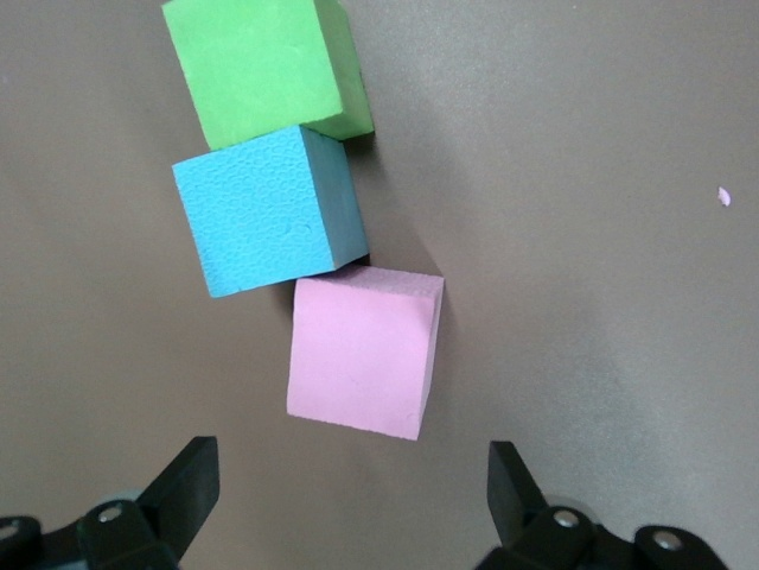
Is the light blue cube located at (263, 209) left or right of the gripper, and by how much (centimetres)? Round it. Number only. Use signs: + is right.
-4
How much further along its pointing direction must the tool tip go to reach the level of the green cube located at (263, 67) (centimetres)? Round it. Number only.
3
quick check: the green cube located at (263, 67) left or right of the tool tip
left
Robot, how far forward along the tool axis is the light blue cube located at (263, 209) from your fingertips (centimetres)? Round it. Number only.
3
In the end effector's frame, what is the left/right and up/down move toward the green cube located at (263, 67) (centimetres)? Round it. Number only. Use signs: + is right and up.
[-4, 15]
